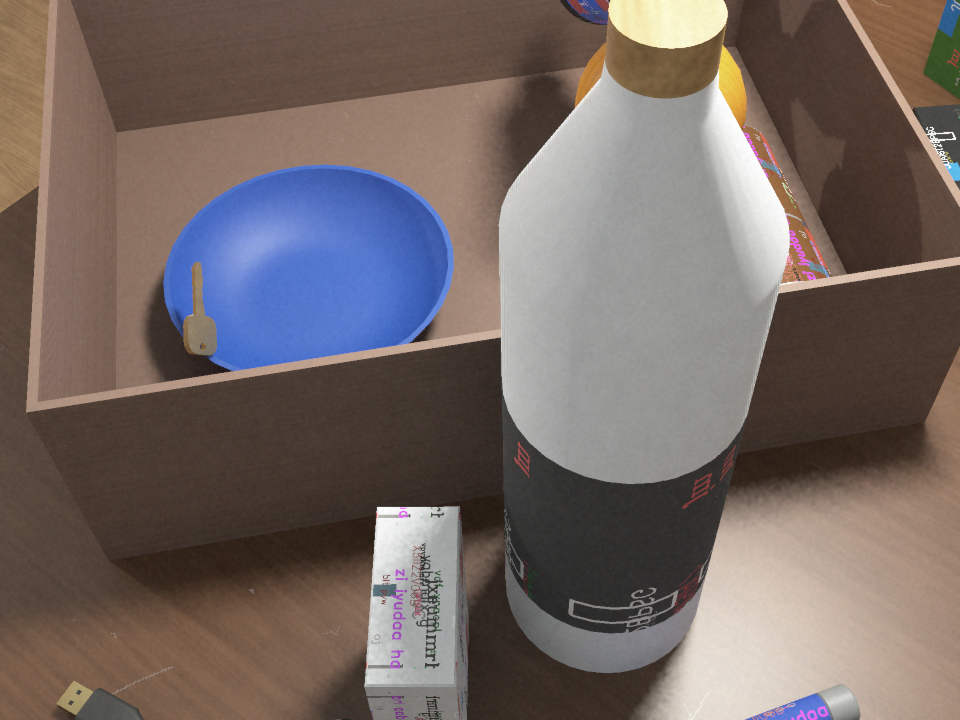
**Measure the straight-line distance from the bottle near (631,341) to point (491,294). Measure in metres. Tell me briefly.**
The bottle near (631,341) and point (491,294) are 0.315 metres apart.

**Compare the depth of the bowl near (311,266) and point (604,473); which is closer to the camera? Answer in a sentence.**
Checking the bowl near (311,266) against point (604,473), the one with less depth is point (604,473).

**which of the plug near (95,704) and the bottle near (631,341) does the camera see from farther away
Answer in a sentence.**
Given the plug near (95,704) and the bottle near (631,341), the farther one from the lens is the plug.

**Please report the distance between the lens and the box near (418,616). Measure in metres. Answer in a sentence.**
The camera sees the box near (418,616) at a depth of 0.441 metres.

**Please verify whether the lens is less than 3 metres from point (35,130). (yes/no)**
yes

